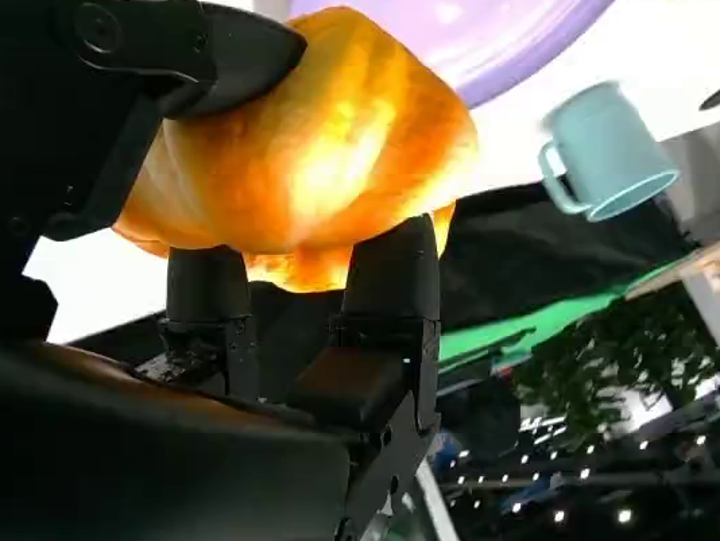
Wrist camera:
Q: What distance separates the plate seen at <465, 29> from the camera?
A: Looks like 29.4 cm.
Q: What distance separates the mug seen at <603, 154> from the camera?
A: Looks like 42.7 cm.
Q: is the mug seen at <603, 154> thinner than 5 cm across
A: no
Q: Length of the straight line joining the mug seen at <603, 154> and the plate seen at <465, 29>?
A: It's about 19.4 cm.
